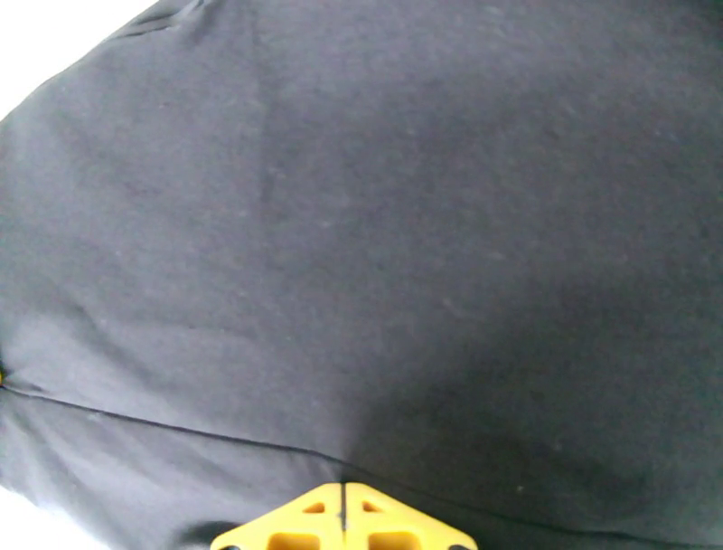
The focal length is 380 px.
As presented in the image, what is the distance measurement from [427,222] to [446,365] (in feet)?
0.097

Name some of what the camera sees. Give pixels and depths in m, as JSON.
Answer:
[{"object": "black cloth", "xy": [379, 254], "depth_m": 0.080}]

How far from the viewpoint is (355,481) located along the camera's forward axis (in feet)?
0.303

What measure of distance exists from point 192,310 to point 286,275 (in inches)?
1.31

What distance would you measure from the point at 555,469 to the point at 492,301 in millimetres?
41

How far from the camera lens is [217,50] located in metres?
0.087

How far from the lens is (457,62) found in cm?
6.3

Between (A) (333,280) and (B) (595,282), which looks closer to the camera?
(B) (595,282)

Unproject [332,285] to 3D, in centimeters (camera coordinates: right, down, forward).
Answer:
(-0.5, -0.3, 8.6)

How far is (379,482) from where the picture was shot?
9.0 cm

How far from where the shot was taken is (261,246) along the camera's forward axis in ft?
0.300

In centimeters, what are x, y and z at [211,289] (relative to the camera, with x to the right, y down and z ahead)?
(-3.8, -0.3, 9.8)

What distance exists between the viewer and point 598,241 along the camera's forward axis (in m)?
0.061

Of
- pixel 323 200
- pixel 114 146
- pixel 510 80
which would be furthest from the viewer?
pixel 114 146

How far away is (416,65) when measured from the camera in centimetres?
6.7

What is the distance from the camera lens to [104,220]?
112 mm

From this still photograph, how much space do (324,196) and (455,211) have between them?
0.029 metres

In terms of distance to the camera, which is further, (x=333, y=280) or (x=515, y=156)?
(x=333, y=280)
